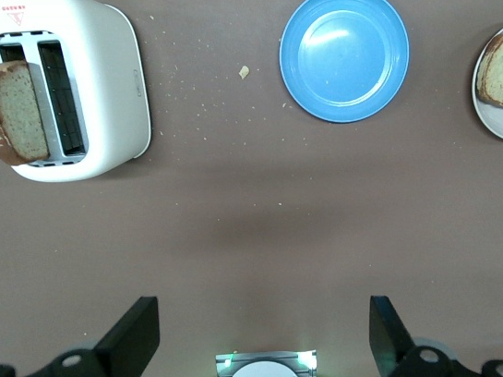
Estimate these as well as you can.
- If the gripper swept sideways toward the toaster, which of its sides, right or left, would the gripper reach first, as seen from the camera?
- Right
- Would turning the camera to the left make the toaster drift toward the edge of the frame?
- No
